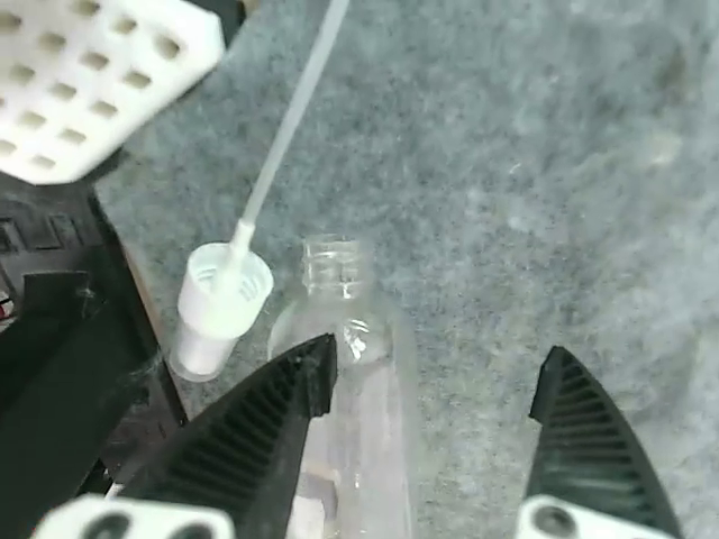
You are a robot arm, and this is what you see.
(1) Depth to the point at column 275, row 373, please. In centimetres, please. Roughly is fine.
Solution: The camera sees the point at column 275, row 373 at a depth of 11 cm.
(2) If I'm looking through this camera, how far away is the point at column 325, row 167? In centimetres, please. Roughly is fine.
Solution: The distance from the camera to the point at column 325, row 167 comes out to 13 cm.
(3) Distance between the point at column 275, row 373 and the point at column 48, row 46 please
In centimetres, please. Roughly is fine.
Solution: The distance of the point at column 275, row 373 from the point at column 48, row 46 is about 8 cm.
